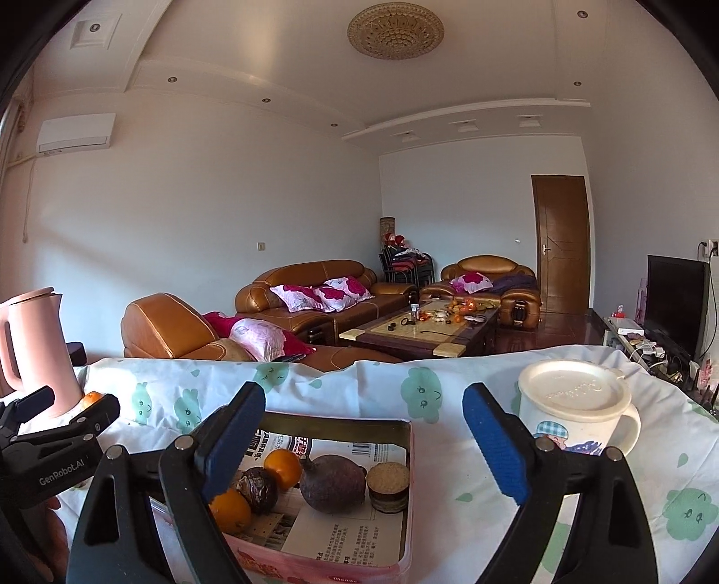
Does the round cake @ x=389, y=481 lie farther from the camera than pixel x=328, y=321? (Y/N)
N
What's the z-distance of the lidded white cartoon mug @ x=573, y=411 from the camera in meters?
0.13 m
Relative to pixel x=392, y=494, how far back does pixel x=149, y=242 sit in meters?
1.66 m
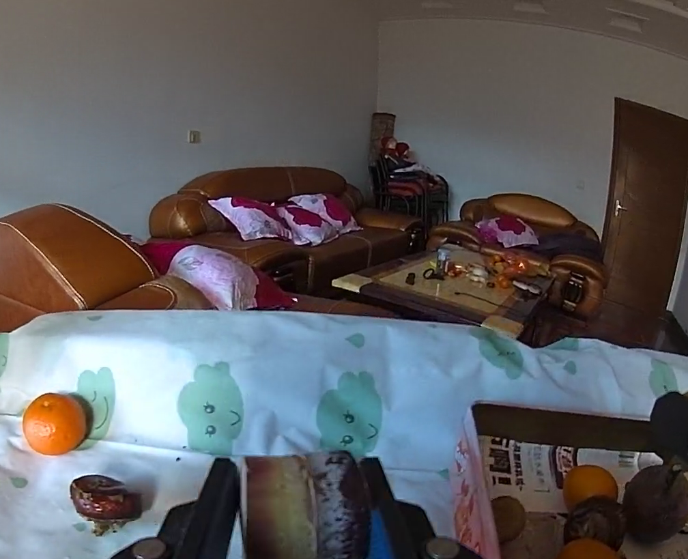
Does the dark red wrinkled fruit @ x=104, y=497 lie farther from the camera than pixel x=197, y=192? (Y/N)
N
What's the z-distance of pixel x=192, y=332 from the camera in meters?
0.28 m
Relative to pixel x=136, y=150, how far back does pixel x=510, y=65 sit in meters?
1.50 m
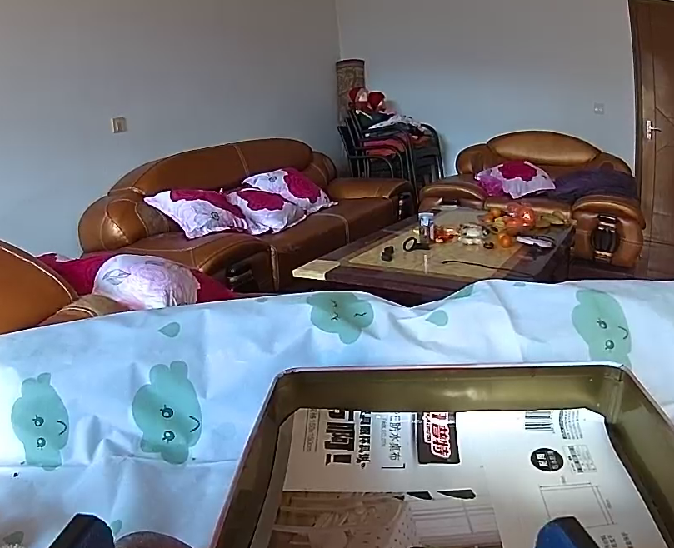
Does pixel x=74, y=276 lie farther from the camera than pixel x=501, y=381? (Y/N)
Y
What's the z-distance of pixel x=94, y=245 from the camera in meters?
2.43 m
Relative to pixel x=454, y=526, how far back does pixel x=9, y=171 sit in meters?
1.93 m
